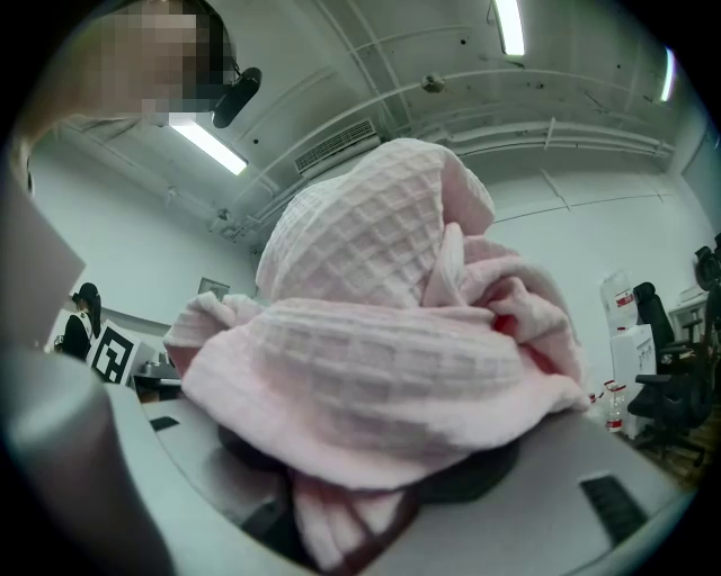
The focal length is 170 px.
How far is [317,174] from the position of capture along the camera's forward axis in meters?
1.64

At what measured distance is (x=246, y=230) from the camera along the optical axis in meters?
2.40

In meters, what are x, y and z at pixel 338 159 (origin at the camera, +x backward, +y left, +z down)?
(-1.497, 0.245, -1.348)

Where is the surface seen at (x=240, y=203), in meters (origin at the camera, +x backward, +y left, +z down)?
(-2.053, 1.809, -1.288)

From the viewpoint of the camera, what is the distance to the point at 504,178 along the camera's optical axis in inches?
56.12

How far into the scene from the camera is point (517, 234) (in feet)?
4.11

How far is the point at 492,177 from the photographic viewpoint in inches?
58.89

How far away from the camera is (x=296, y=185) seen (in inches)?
74.76

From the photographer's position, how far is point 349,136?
1.31 m

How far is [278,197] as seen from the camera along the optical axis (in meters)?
2.01

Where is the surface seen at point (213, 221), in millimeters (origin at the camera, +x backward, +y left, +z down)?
(-2082, 2358, -1088)

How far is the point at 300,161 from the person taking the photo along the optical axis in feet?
4.91
